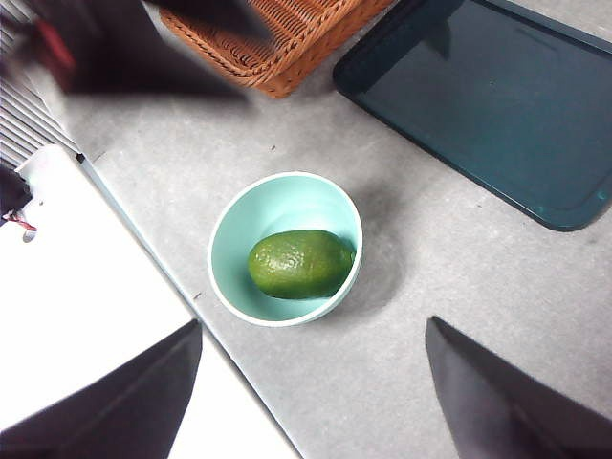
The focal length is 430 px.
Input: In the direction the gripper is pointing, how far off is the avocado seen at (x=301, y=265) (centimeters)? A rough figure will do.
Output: Roughly 17 cm.
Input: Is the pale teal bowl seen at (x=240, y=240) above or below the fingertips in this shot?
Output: Above.
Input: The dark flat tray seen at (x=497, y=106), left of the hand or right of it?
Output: Right.
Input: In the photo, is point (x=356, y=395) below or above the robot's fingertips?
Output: Below.
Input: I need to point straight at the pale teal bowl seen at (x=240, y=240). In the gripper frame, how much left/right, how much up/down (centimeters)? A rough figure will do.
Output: 6 cm left, 6 cm down.
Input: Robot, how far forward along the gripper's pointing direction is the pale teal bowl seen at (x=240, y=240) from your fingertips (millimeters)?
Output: Roughly 220 mm.
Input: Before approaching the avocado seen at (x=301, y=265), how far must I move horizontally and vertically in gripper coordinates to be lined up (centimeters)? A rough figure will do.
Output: 1 cm left, 6 cm down.
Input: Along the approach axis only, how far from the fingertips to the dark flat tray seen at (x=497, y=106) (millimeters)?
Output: Roughly 276 mm.
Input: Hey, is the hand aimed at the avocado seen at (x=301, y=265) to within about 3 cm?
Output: No.
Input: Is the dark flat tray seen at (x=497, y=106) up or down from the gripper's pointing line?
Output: Up.
